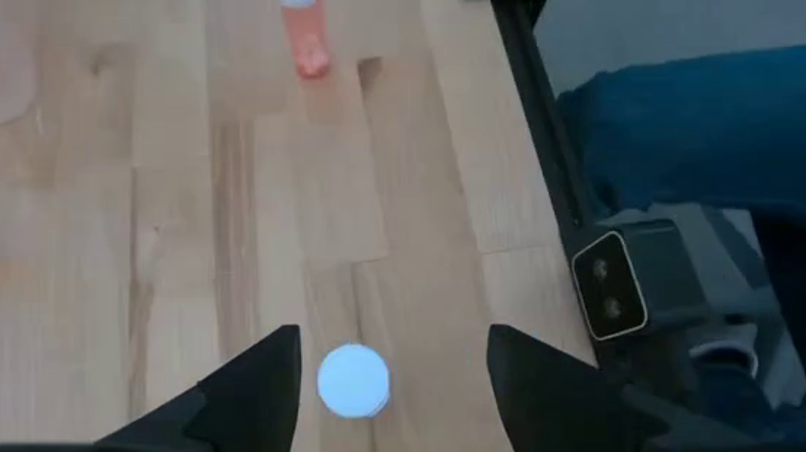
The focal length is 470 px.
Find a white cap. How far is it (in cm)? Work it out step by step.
Location: (352, 371)
Edge pixels: (317, 381), (389, 381)
Apparent size = 389 - 317 = 72 px
Actual size ≈ 2.5 cm
Distance from the camera = focal length · actual size / apparent size = 470 · 2.5 / 72 = 16.3 cm
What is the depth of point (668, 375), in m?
0.190
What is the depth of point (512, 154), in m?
0.256
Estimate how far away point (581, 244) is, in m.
0.235
